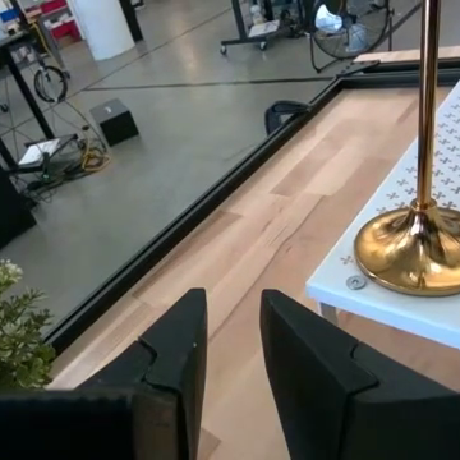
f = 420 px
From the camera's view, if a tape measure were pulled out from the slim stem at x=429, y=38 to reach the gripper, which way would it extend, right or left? Left.
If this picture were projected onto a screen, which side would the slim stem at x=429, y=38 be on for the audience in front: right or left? Right.
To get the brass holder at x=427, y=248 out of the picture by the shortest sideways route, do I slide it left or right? Right.
